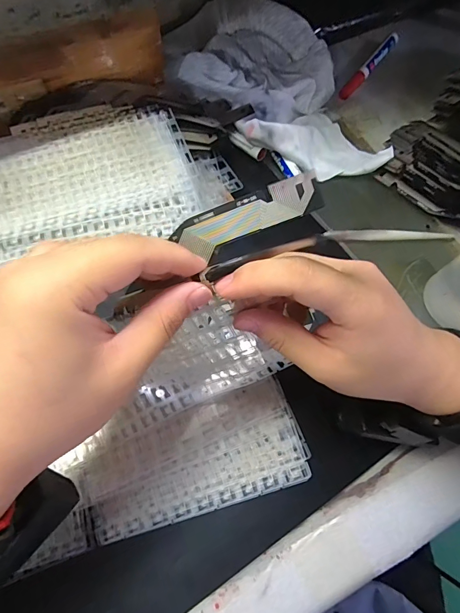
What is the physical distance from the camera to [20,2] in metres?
0.219

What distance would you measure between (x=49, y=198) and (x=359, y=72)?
0.415m

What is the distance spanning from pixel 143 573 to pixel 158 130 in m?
0.339

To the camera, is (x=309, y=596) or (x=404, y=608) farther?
(x=404, y=608)

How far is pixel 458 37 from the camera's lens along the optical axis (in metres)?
0.567

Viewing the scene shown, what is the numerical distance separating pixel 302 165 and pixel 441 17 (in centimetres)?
41.5

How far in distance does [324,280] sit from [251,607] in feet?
0.710

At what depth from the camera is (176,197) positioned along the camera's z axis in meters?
0.316

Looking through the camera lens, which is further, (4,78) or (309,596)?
(4,78)

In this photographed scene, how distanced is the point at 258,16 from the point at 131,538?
1.858 feet

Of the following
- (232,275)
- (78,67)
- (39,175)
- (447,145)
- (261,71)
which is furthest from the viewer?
(261,71)

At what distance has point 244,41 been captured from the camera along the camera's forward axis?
1.646 feet

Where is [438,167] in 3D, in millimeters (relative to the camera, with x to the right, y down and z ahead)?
(207, -138, 377)

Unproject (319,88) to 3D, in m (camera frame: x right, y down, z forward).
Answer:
(0.104, -0.254, 0.444)

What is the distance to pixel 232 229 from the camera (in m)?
0.213

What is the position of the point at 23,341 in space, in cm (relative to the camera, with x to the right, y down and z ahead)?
(-7.6, 1.3, 14.0)

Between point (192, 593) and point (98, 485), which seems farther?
point (98, 485)

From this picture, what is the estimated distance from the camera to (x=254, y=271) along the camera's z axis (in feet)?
0.598

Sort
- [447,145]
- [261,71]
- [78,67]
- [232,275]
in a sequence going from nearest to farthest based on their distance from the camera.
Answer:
[232,275] < [78,67] < [447,145] < [261,71]

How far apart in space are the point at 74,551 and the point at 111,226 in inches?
9.21

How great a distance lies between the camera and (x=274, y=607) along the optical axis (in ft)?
0.800

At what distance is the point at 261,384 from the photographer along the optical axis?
11.91 inches

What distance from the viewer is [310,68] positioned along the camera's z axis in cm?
44.5
